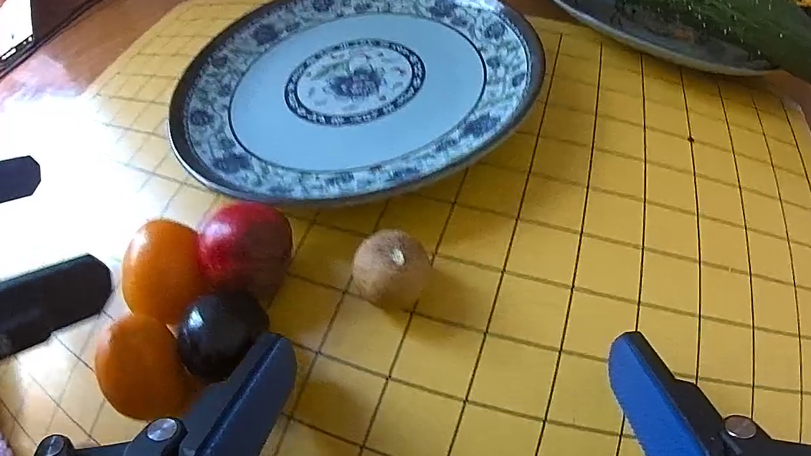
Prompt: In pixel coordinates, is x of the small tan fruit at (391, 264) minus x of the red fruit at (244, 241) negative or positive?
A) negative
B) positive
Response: B

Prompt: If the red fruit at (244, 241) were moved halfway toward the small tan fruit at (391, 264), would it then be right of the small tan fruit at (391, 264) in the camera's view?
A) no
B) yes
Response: A

